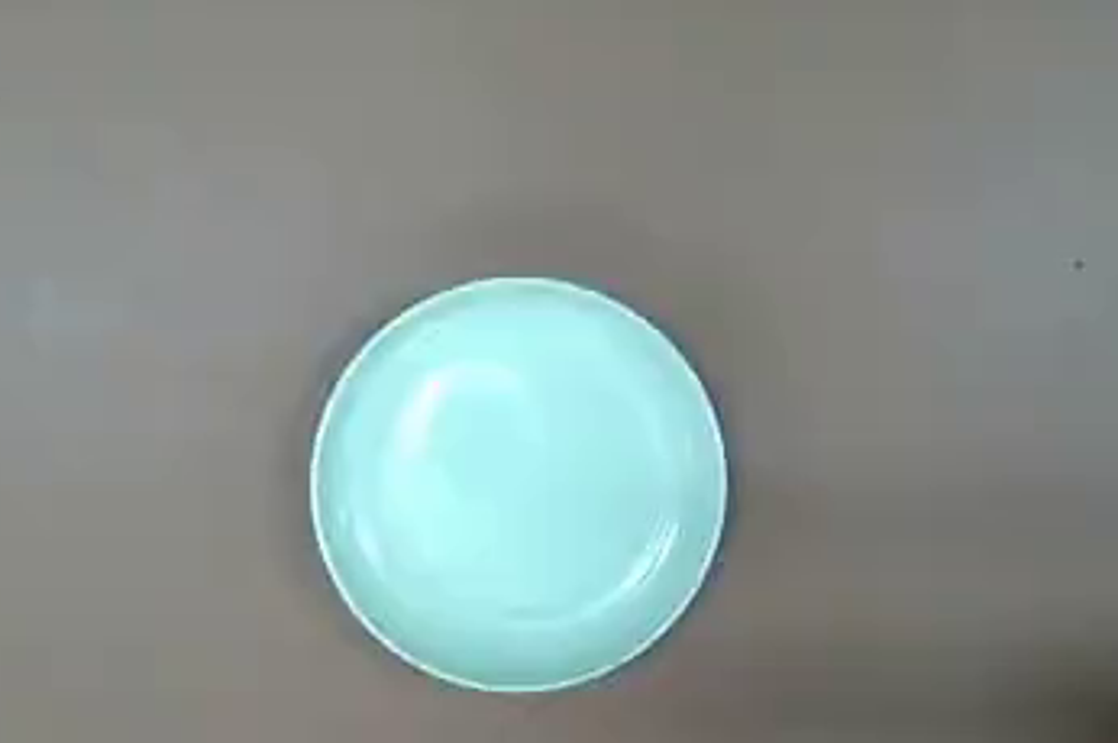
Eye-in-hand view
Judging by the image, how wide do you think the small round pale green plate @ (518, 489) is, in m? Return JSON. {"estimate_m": 0.200}
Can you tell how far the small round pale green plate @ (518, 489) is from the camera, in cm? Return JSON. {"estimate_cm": 61.4}
